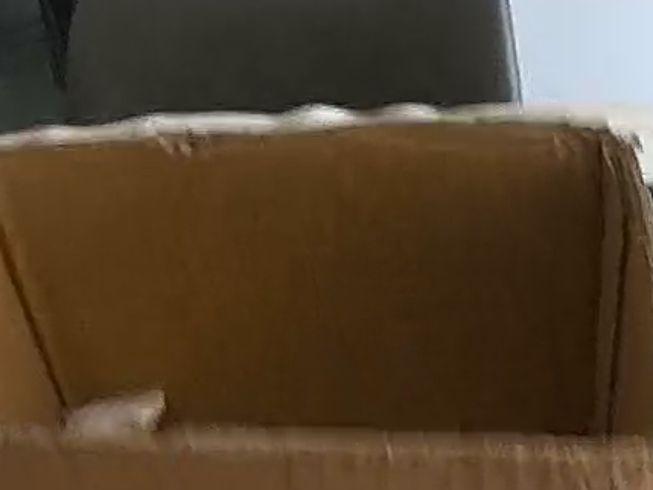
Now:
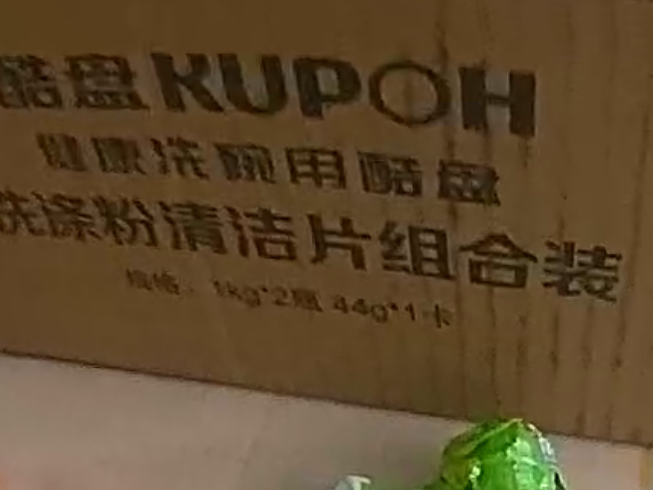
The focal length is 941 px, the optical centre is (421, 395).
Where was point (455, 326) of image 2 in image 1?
out of view
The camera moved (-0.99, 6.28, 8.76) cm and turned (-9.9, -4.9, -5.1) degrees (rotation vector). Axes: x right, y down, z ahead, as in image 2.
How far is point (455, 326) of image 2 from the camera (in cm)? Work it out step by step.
Match in image 1: out of view, so can't triangulate
Depth by eye: about 18.2 cm
